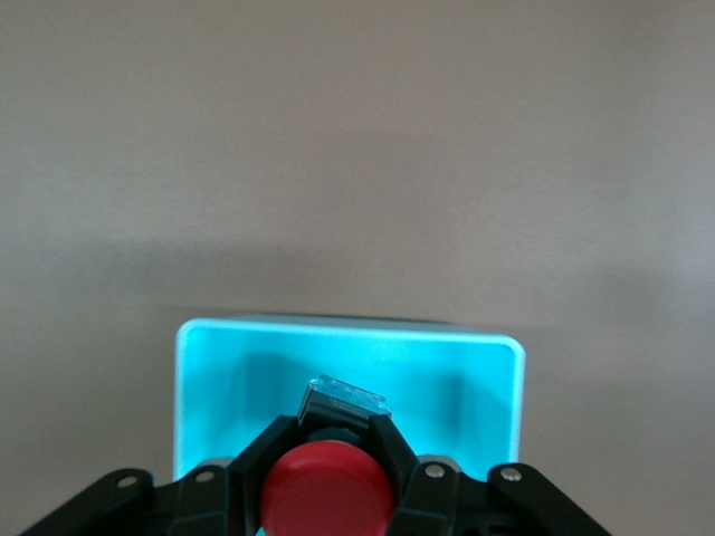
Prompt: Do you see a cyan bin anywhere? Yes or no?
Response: Yes

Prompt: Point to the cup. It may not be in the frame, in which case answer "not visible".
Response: not visible

